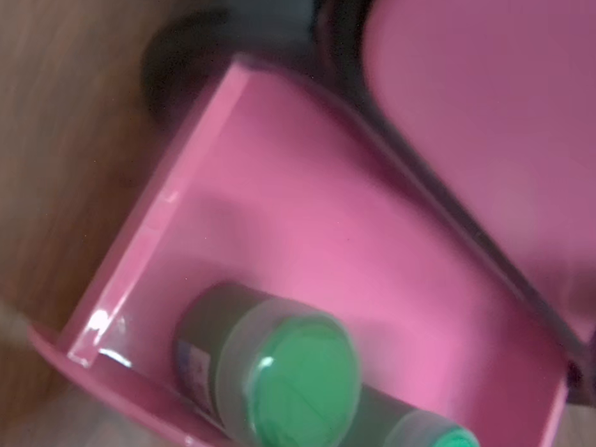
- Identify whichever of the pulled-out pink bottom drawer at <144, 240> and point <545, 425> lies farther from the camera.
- point <545, 425>
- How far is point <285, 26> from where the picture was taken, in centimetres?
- approximately 7.6 cm
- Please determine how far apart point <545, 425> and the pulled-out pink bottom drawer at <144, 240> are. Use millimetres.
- approximately 165 mm
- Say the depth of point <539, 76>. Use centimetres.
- approximately 6.6 cm
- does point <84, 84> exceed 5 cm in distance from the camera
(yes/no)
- yes
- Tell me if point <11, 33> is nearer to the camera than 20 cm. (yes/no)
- yes
